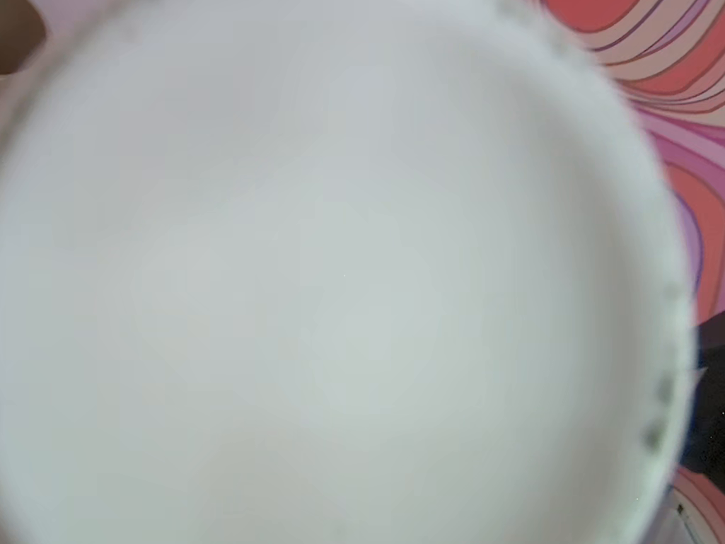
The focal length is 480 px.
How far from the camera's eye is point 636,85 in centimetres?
62.3

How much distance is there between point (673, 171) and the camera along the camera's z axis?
622 millimetres

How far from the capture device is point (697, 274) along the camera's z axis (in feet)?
2.081

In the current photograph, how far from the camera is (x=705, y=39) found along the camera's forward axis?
1.859 feet

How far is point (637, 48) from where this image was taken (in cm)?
61.3

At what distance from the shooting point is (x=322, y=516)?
5.1 centimetres

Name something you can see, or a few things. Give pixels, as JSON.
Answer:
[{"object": "white mug", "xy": [321, 310]}]

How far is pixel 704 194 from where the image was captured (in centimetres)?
60.7
